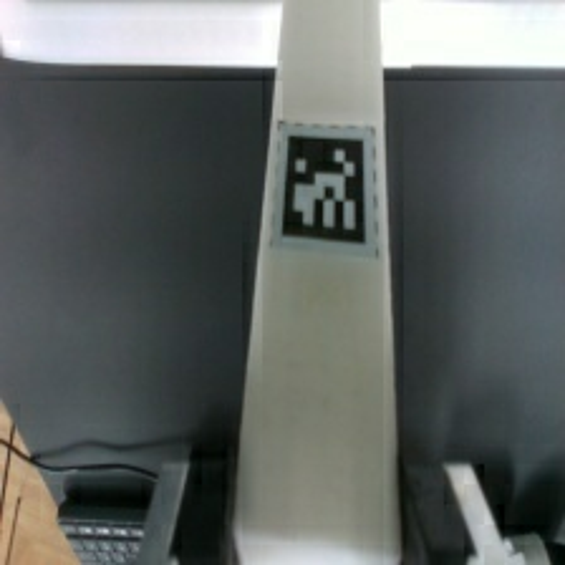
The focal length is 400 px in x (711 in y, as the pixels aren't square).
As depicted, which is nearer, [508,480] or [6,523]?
[508,480]

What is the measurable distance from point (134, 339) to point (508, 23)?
1.017ft

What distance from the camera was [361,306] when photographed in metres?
0.086

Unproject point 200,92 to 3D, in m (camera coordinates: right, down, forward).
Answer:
(-0.055, -0.067, 0.255)

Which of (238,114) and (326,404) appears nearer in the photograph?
(326,404)

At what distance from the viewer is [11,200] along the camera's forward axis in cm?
29.7

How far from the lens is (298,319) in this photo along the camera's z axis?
3.35 inches

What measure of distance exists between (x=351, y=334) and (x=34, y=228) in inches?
12.05

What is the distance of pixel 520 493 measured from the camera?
444 millimetres

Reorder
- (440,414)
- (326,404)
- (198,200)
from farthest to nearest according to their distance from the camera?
(440,414) → (198,200) → (326,404)

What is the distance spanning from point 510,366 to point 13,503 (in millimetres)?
2509

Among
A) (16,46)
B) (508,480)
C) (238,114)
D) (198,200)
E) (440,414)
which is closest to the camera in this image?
(16,46)

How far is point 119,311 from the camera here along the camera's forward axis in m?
0.343

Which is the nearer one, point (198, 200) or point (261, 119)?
point (261, 119)

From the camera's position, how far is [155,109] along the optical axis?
0.261m

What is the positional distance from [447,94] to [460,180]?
0.138 ft

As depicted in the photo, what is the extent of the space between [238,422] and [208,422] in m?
0.031

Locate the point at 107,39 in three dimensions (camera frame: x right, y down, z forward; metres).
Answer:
(-0.094, -0.071, 0.211)

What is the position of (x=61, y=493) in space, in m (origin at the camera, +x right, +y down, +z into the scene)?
(-0.270, 0.145, 0.480)

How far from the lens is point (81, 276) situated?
32.6 centimetres

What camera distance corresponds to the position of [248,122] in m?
0.262

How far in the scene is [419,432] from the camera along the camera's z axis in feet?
1.321

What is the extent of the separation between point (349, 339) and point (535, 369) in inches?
13.61
